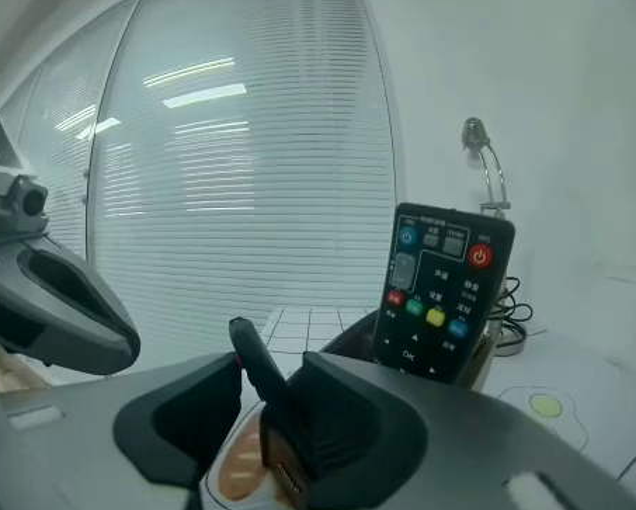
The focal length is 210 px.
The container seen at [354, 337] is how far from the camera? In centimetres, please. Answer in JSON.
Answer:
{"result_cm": 17.8}
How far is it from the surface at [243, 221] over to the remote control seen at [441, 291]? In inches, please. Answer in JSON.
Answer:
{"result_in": 21.7}
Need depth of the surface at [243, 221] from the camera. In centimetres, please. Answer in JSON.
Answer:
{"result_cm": 55.8}
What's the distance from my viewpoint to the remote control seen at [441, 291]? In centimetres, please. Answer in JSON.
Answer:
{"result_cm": 8.3}
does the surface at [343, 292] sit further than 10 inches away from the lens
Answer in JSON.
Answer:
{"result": true}
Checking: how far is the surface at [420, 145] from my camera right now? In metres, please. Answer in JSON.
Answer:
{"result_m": 0.529}
